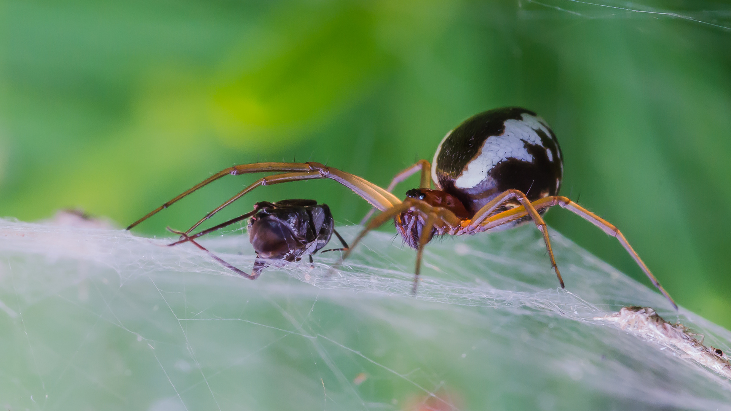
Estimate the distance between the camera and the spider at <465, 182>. 0.6 inches.
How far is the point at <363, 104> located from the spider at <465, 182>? 0.2 inches.
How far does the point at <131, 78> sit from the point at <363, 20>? 0.3 inches.
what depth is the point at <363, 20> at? 0.6 inches.
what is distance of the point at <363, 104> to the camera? 0.6 inches.
